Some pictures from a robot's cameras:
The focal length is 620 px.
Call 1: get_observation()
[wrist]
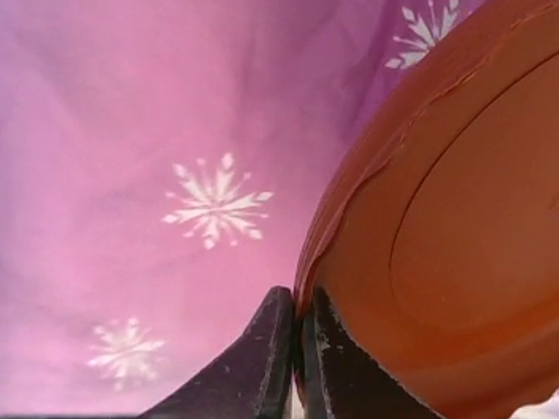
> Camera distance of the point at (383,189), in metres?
approximately 0.138 m
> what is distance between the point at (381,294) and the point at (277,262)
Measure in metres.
approximately 0.097 m
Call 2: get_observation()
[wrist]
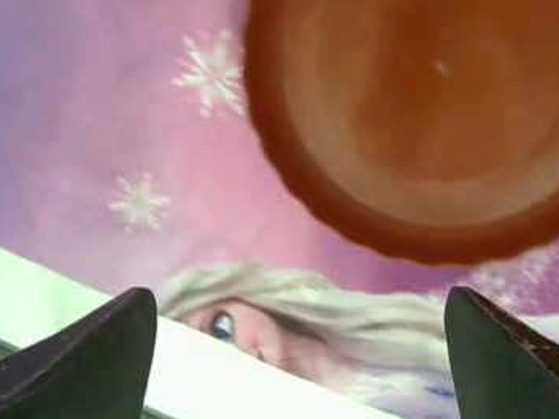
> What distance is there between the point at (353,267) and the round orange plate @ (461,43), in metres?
approximately 0.124 m
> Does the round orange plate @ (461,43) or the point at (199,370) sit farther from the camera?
the point at (199,370)
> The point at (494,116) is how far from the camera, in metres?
approximately 0.266 m
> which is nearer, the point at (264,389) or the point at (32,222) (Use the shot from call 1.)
the point at (264,389)
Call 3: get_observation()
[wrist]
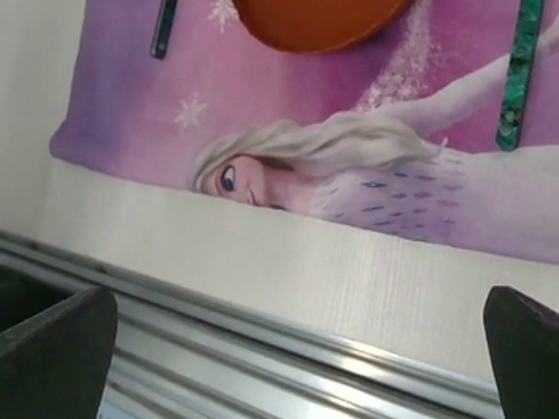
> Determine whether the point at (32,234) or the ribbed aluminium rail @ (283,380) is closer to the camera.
the ribbed aluminium rail @ (283,380)
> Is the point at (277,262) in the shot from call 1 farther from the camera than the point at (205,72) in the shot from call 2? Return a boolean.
false
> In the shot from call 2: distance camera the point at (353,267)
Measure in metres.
approximately 0.321 m
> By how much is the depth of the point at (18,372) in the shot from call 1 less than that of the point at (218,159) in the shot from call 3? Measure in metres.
0.206 m
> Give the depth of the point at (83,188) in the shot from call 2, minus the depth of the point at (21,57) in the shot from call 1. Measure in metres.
0.132 m
